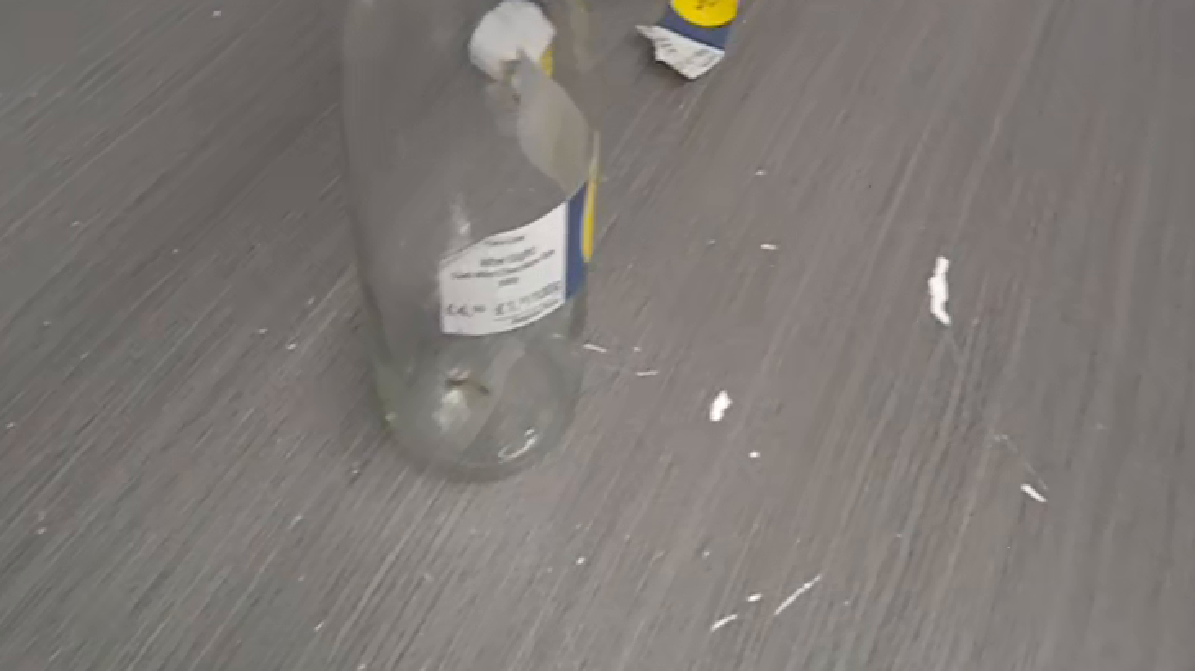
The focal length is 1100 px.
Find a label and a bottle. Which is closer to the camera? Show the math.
Label: at (509, 277), depth ≈ 31.5 cm
Bottle: at (467, 38), depth ≈ 27.5 cm
Compare the depths: 27.5 < 31.5
Closer: bottle
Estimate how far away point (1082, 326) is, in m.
0.45
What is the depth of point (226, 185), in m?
0.48
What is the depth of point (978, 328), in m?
0.45
